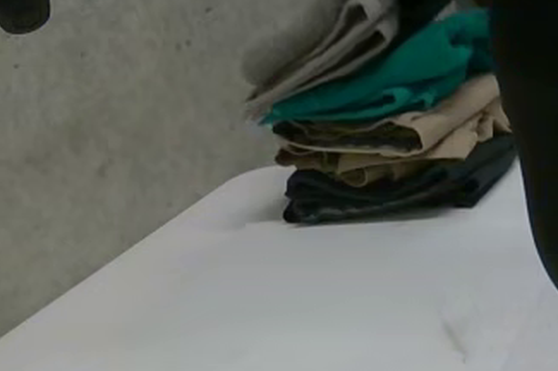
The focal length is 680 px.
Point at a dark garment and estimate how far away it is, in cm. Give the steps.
Pixel: (323, 200)
Edge pixels: (289, 205), (509, 167)
Apparent size = √((509 − 289)² + (205 − 167)²) = 223 px
Physical size ≈ 21.0 cm
Distance from the camera = focal length × physical size ÷ apparent size = 680 × 21.0 ÷ 223 = 64.0 cm
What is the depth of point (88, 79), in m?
0.853
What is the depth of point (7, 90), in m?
0.770
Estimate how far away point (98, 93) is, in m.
0.865
